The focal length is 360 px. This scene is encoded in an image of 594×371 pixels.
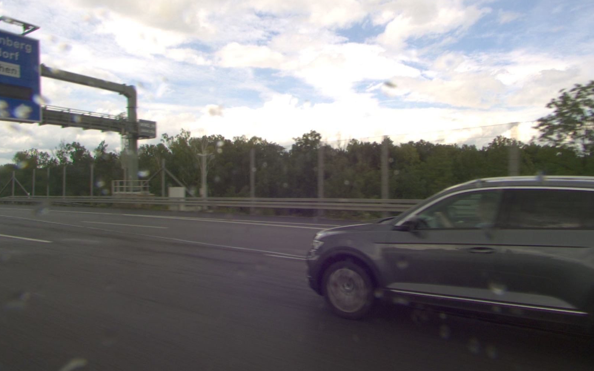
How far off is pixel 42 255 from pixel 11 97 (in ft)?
68.9

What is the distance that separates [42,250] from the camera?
29.4ft

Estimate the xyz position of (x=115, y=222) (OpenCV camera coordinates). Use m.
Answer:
(-8.02, 1.58, 16.19)

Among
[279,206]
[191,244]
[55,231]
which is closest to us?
[191,244]

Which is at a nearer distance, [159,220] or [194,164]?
[159,220]

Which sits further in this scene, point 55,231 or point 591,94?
point 591,94

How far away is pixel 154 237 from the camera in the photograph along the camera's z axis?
36.2ft

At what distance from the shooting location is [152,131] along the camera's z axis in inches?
1292

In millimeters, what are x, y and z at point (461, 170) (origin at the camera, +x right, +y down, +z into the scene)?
(32635, -2940, 71449)

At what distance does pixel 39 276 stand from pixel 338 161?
153ft

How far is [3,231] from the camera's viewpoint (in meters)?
13.1

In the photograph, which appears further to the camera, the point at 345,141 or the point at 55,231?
the point at 345,141

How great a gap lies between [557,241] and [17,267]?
8.62 metres

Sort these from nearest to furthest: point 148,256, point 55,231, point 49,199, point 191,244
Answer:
point 148,256, point 191,244, point 55,231, point 49,199

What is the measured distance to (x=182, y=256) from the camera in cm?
811

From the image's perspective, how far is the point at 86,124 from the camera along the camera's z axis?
28.3 m

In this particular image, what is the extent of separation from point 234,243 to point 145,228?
5.52 m

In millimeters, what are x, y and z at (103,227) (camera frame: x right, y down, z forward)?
(-7568, 1567, 14402)

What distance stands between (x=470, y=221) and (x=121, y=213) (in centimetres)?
2165

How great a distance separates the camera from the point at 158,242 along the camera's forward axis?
33.2 feet

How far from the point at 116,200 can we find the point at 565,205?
32890 millimetres

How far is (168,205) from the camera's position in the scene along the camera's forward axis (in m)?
30.0

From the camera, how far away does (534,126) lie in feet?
132
